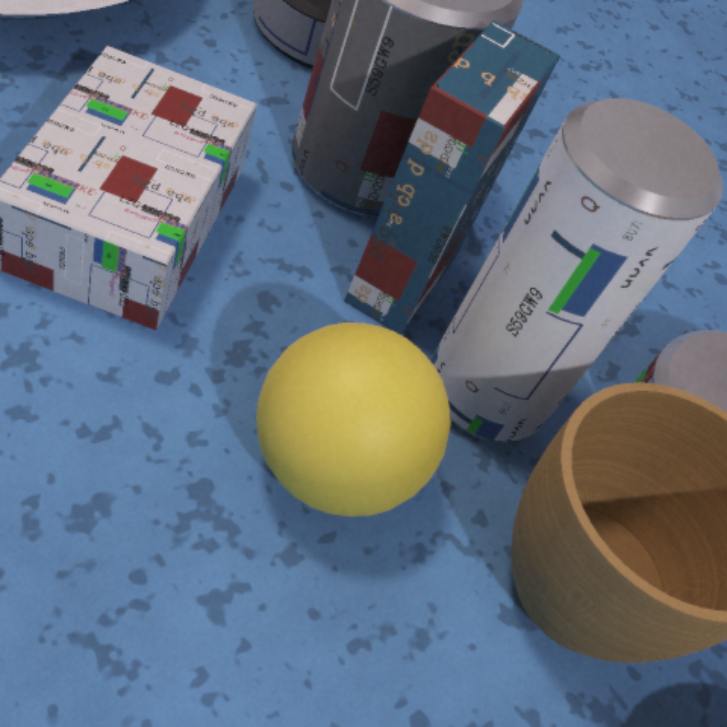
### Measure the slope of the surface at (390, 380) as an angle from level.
approximately 10°

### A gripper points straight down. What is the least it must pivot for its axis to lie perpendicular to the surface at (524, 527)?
approximately 81°

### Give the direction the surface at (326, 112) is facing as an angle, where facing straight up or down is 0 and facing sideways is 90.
approximately 90°

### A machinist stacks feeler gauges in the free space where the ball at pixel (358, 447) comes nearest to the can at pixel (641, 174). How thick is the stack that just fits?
approximately 2.2 cm

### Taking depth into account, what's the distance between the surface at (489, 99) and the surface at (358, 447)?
approximately 12.7 cm

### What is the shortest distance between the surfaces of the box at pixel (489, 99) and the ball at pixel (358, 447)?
approximately 4.2 cm

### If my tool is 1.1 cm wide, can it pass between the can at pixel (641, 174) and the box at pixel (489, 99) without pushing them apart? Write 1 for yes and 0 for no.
1

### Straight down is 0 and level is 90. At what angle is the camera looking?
approximately 40°

